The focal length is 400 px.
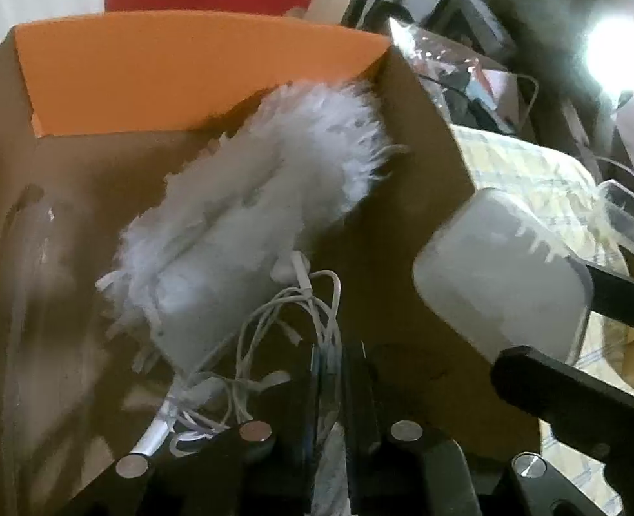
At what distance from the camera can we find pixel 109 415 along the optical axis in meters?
0.17

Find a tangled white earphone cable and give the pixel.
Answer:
[336,296]

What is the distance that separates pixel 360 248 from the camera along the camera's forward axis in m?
0.25

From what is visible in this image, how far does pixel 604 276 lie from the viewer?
129 millimetres

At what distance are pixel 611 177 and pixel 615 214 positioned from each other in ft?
0.79

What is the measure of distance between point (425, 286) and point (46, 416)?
7.70 inches

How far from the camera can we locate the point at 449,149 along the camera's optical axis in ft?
0.64

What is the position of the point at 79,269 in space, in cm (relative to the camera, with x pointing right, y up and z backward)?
(-13.6, -0.7, -19.9)

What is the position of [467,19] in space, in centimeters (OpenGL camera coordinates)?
(39.4, 63.2, -86.6)

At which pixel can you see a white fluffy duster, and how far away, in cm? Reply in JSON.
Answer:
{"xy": [261, 199], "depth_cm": 17.6}

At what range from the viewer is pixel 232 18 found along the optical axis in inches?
7.29

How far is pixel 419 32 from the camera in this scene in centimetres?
64.7

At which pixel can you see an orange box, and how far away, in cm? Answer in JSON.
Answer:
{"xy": [203, 76], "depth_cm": 21.6}

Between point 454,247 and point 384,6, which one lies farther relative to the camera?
point 384,6

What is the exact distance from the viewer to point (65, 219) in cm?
20.7

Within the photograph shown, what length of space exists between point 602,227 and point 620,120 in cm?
67.8

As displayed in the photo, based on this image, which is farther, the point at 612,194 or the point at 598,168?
the point at 598,168

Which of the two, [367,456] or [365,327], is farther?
[365,327]

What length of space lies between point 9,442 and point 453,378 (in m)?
0.24

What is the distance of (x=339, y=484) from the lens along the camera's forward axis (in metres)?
0.14
